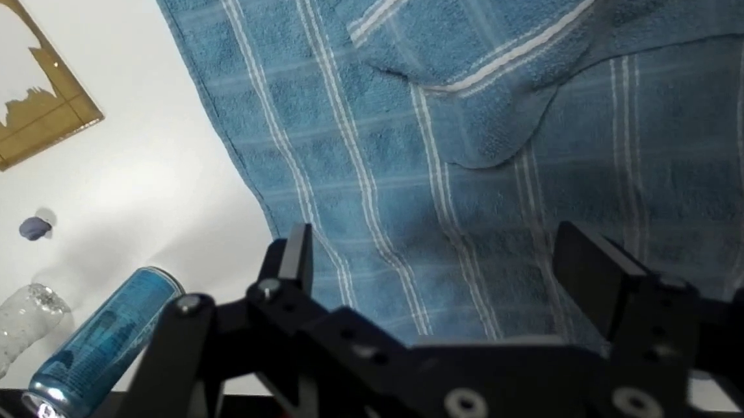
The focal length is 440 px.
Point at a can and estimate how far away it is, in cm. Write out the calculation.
Pixel: (74, 380)
Edge pixels: (82, 325), (127, 368)
Apparent span = sqrt((127 - 82)^2 + (368 - 325)^2) = 62 px
Physical span: about 6.3 cm
Depth = focal length * physical span / apparent span = 440 * 6.3 / 62 = 44.7 cm
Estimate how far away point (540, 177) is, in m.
0.292
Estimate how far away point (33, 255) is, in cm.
60.2
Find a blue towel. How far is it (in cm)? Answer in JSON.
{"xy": [461, 97], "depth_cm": 25.8}
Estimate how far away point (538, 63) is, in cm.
22.8
